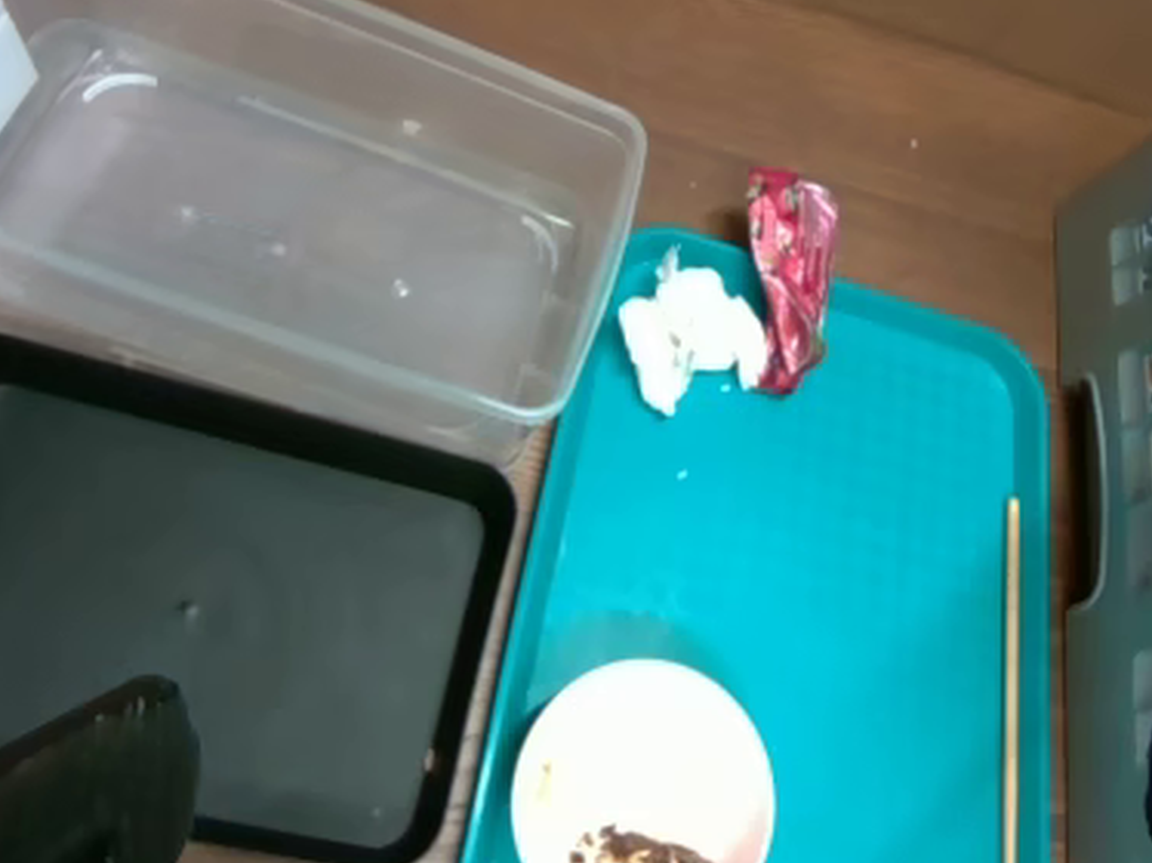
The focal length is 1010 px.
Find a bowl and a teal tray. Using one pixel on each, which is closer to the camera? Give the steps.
Bowl: pixel (645, 759), depth ~ 48.1 cm
Teal tray: pixel (768, 534), depth ~ 56.3 cm
Depths: 48.1 < 56.3
Answer: bowl
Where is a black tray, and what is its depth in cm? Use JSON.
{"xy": [220, 543], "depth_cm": 47.2}
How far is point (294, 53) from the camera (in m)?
0.529
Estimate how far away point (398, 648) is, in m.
0.479
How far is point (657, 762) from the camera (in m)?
0.482
